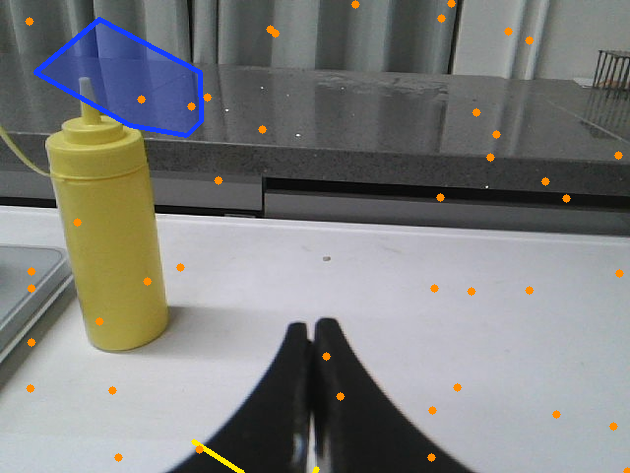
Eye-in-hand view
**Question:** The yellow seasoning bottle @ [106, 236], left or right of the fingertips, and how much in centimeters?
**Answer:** left: 14.2 cm

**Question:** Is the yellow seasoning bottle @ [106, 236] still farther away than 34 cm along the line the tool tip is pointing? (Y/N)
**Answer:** N

